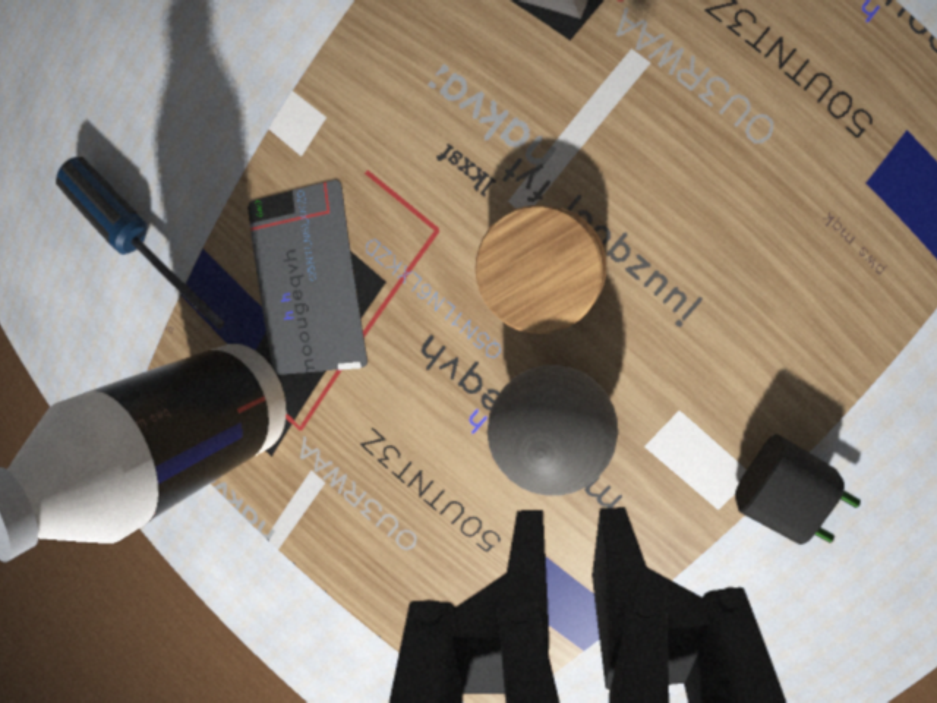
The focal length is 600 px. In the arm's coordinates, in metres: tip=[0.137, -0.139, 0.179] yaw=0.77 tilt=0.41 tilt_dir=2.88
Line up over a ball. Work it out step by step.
Ball: at (552, 429)
Spot straight below the gripper: (605, 409)
Gap right in the picture: about -0.017 m
Gap up in the picture: about -0.003 m
Picture right, in the arm's axes = (cos(yaw), sin(yaw)) = (cos(0.77), sin(0.77)) = (0.718, 0.696)
Picture up, in the arm's axes = (-sin(yaw), cos(yaw)) = (-0.696, 0.718)
Move = gap right * picture right + gap up * picture up = -0.017 * (0.718, 0.696) + (-0.003) * (-0.696, 0.718) = (-0.010, -0.014) m
Goal = tip + move = (0.137, -0.139) + (-0.010, -0.014) = (0.127, -0.153) m
Distance to move = sqrt((-0.010)^2 + (-0.014)^2) = 0.017 m
Lined up before moving (within 0.02 m)? 0.017 < 0.02, so yes
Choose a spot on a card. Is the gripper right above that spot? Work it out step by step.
Card: at (308, 280)
Spot straight below the gripper: (605, 409)
Gap right in the picture: about -0.138 m
Gap up in the picture: about 0.045 m
Picture right, in the arm's axes = (cos(yaw), sin(yaw)) = (cos(0.77), sin(0.77)) = (0.718, 0.696)
Picture up, in the arm's axes = (-sin(yaw), cos(yaw)) = (-0.696, 0.718)
Move = gap right * picture right + gap up * picture up = -0.138 * (0.718, 0.696) + 0.045 * (-0.696, 0.718) = (-0.130, -0.064) m
Goal = tip + move = (0.137, -0.139) + (-0.130, -0.064) = (0.007, -0.203) m
Distance to move = sqrt((-0.130)^2 + (-0.064)^2) = 0.145 m
Lined up (within 0.02 m)? 0.145 >= 0.02, so no
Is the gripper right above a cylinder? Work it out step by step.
Cylinder: at (540, 268)
Spot straight below the gripper: (605, 409)
Gap right in the picture: about -0.026 m
Gap up in the picture: about 0.050 m
Picture right, in the arm's axes = (cos(yaw), sin(yaw)) = (cos(0.77), sin(0.77)) = (0.718, 0.696)
Picture up, in the arm's axes = (-sin(yaw), cos(yaw)) = (-0.696, 0.718)
Move = gap right * picture right + gap up * picture up = -0.026 * (0.718, 0.696) + 0.050 * (-0.696, 0.718) = (-0.053, 0.018) m
Goal = tip + move = (0.137, -0.139) + (-0.053, 0.018) = (0.084, -0.121) m
Distance to move = sqrt((-0.053)^2 + 0.018^2) = 0.056 m
Lined up (within 0.02 m)? 0.056 >= 0.02, so no
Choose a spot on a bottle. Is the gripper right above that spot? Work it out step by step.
Bottle: at (131, 451)
Spot straight below the gripper: (605, 409)
Gap right in the picture: about -0.161 m
Gap up in the picture: about -0.005 m
Picture right, in the arm's axes = (cos(yaw), sin(yaw)) = (cos(0.77), sin(0.77)) = (0.718, 0.696)
Picture up, in the arm's axes = (-sin(yaw), cos(yaw)) = (-0.696, 0.718)
Move = gap right * picture right + gap up * picture up = -0.161 * (0.718, 0.696) + (-0.005) * (-0.696, 0.718) = (-0.112, -0.116) m
Goal = tip + move = (0.137, -0.139) + (-0.112, -0.116) = (0.025, -0.255) m
Distance to move = sqrt((-0.112)^2 + (-0.116)^2) = 0.161 m
Lined up (within 0.02 m)? 0.161 >= 0.02, so no
